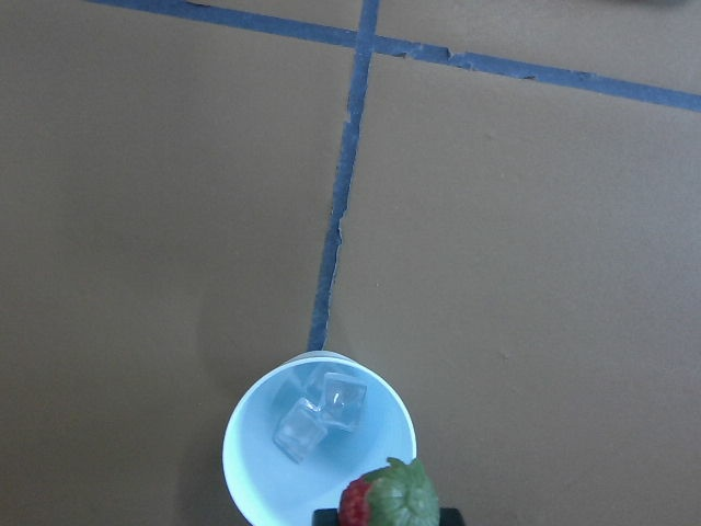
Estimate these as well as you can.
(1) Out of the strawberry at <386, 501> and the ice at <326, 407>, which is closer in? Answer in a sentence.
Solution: The strawberry is nearer.
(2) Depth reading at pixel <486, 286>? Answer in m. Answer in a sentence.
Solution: I'd say 0.292 meters.
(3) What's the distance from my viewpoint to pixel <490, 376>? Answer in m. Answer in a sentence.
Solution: That's 0.292 meters.
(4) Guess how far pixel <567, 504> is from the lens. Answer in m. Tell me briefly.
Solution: Maybe 0.293 meters.
